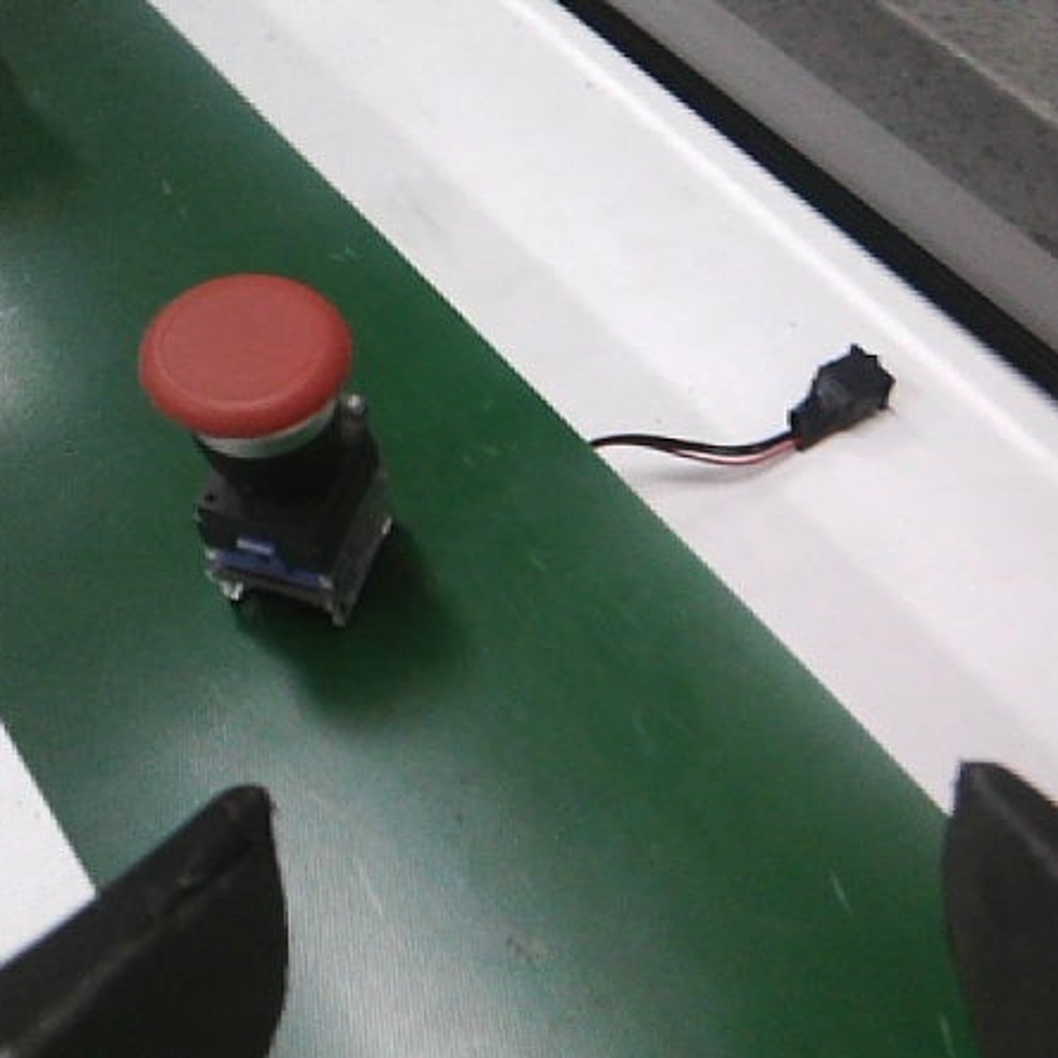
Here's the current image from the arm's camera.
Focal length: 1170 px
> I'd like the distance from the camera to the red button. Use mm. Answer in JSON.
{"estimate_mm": 219}
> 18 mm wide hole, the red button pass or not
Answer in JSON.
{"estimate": false}
